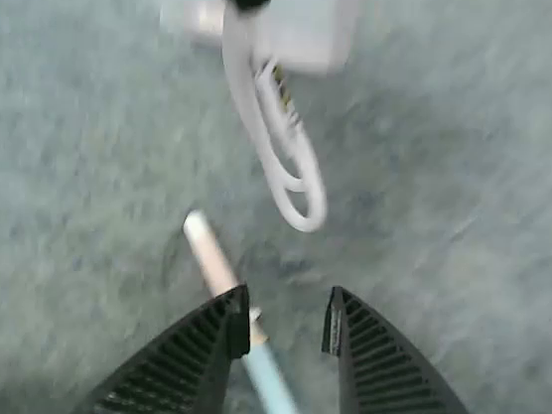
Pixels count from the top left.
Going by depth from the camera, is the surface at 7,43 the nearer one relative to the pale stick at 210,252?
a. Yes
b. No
b. No

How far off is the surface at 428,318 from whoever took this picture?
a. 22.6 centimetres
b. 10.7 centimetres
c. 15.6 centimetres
a. 22.6 centimetres

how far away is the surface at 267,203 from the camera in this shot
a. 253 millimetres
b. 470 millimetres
a. 253 millimetres

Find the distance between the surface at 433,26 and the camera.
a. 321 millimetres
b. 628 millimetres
a. 321 millimetres

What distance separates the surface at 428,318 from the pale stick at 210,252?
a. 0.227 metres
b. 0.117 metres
b. 0.117 metres

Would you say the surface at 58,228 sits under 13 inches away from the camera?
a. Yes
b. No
a. Yes

